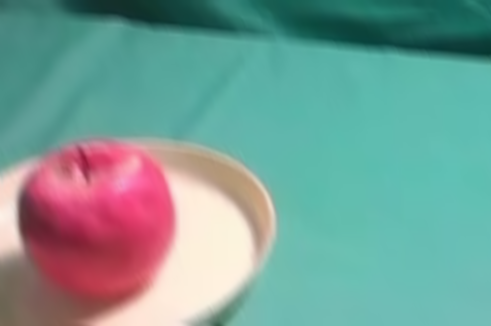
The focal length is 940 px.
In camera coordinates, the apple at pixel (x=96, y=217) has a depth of 45.8 centimeters.
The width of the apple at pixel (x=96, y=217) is 7.7 centimeters.
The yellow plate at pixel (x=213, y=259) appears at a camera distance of 52.3 centimeters.
